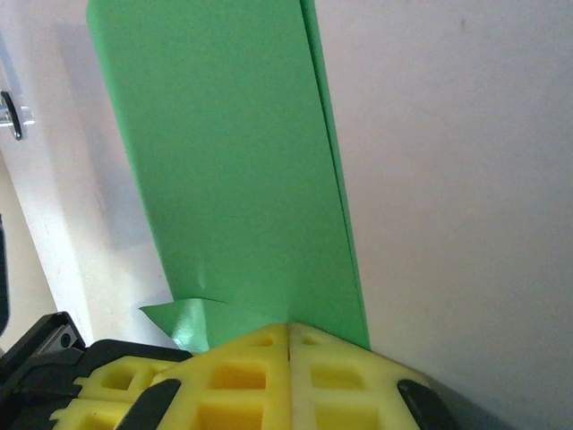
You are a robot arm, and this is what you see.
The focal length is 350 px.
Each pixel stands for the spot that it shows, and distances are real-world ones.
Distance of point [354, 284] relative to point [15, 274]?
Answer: 694 mm.
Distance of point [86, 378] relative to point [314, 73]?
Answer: 123 mm.
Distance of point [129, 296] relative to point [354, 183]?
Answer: 191 mm.
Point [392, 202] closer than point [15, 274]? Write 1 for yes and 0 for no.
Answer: 1
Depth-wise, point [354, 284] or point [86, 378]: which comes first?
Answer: Point [354, 284].
